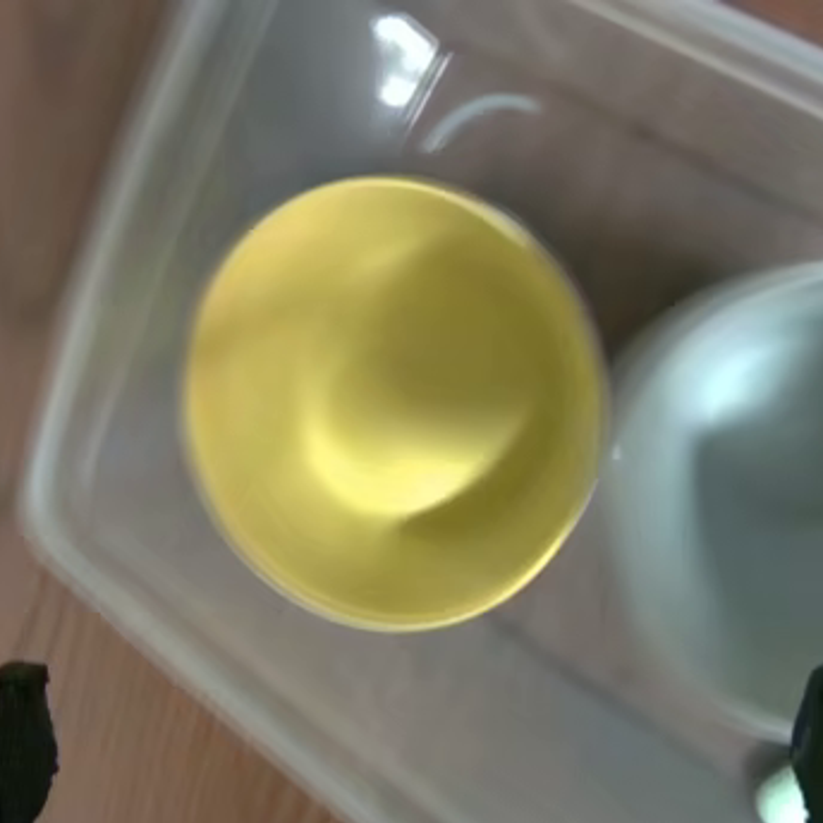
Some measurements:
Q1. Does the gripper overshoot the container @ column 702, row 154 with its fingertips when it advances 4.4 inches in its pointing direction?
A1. Nope

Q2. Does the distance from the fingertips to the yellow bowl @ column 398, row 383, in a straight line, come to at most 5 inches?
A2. Nope

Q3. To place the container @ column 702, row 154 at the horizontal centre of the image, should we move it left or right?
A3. Left

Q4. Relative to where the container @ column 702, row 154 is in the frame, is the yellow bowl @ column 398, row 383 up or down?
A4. Down

